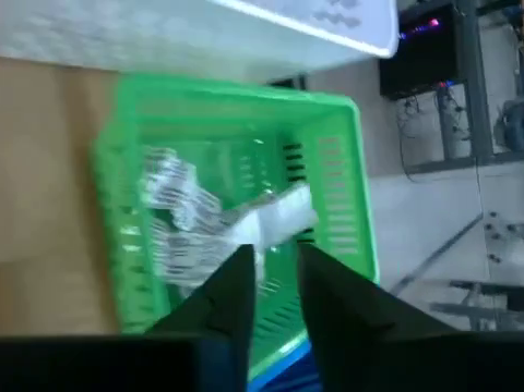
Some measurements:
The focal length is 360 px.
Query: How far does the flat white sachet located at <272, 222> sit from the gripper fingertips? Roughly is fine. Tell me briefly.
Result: 8 centimetres.
